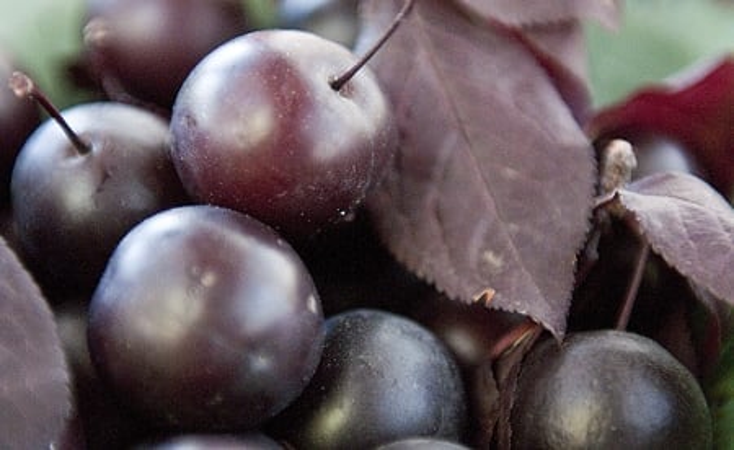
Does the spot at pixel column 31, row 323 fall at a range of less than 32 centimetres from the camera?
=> yes
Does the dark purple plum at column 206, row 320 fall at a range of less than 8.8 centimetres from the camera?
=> no
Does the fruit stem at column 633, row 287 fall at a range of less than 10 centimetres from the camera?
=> no
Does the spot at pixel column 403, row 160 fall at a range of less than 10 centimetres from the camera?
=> no
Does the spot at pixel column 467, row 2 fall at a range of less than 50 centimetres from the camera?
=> yes
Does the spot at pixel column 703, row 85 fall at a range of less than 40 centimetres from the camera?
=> yes
